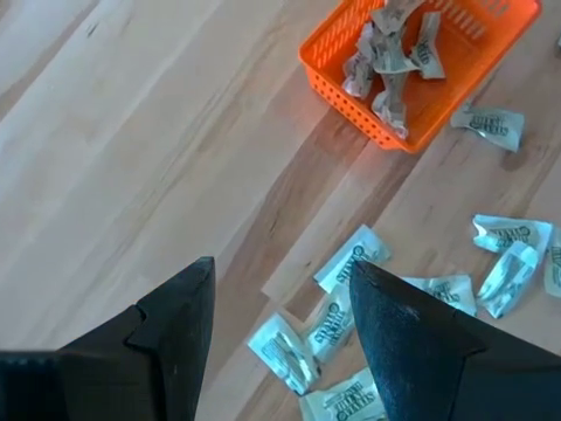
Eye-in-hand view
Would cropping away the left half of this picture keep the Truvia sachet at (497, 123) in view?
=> yes
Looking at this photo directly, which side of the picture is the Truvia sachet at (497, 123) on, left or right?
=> right
